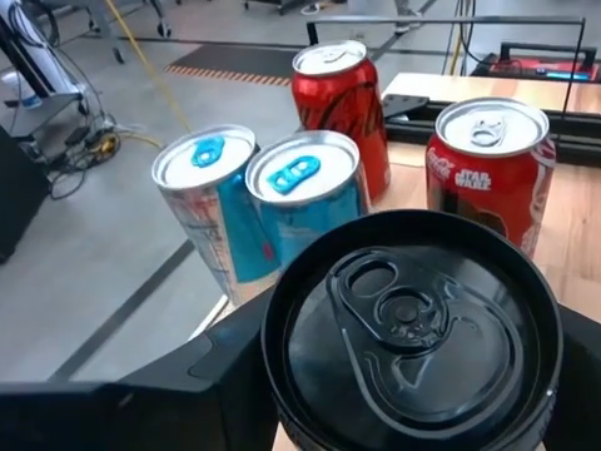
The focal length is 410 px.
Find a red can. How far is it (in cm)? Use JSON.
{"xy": [491, 157], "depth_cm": 18.6}
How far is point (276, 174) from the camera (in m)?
0.177
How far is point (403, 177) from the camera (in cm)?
37.5
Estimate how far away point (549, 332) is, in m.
0.080
